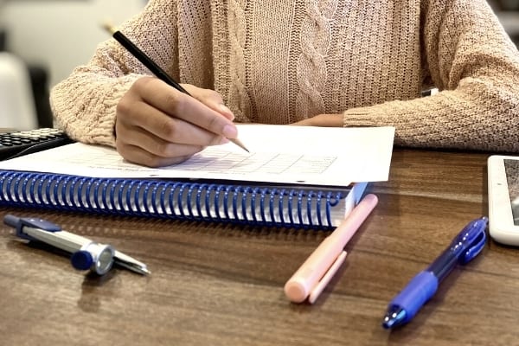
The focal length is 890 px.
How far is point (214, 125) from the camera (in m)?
0.712
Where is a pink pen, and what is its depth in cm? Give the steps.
Position in the image: (327, 256)
Opposite edges: (292, 301), (374, 195)
Size in pixels = √((374 - 292)² + (301 - 195)²) = 134 px
Real size ≈ 8.2 cm
Depth = focal length × real size / size in pixels = 890 × 8.2 / 134 = 54.5 cm
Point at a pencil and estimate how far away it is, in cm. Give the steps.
Position in the image: (153, 67)
Opposite edges: (105, 23), (248, 151)
Size in pixels = √((248 - 105)² + (151 - 23)²) = 192 px
Real size ≈ 16.6 cm
Depth = focal length × real size / size in pixels = 890 × 16.6 / 192 = 76.9 cm
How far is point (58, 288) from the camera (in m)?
0.549
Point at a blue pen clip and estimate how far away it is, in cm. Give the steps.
Position in the image: (472, 240)
Opposite edges: (462, 264), (483, 216)
Size in pixels = √((483 - 462)² + (264 - 216)²) = 52 px
Real size ≈ 3.4 cm
Depth = focal length × real size / size in pixels = 890 × 3.4 / 52 = 58.2 cm
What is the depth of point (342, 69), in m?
1.040
